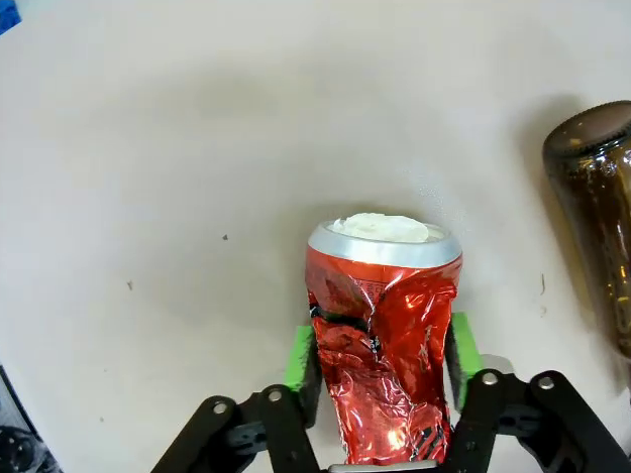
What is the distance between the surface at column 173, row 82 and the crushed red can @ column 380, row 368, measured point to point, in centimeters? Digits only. 13.0
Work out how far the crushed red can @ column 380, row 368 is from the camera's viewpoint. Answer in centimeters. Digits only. 11.4
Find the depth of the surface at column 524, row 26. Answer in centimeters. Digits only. 12.4
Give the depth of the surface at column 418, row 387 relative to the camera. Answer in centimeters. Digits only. 11.4
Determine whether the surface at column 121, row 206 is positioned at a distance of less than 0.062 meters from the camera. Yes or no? no
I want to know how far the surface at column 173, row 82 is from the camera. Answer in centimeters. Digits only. 12.8
